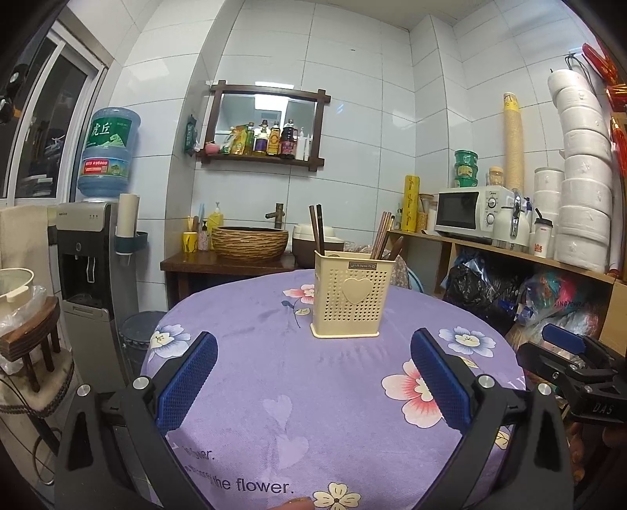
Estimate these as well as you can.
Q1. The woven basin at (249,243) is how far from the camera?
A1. 0.993 metres

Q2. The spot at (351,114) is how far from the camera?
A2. 1.384 metres

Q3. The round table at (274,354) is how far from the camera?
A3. 0.360 metres

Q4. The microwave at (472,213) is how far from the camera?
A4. 0.944 metres

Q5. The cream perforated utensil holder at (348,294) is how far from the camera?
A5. 0.419 metres

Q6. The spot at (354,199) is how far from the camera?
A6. 1.502 metres

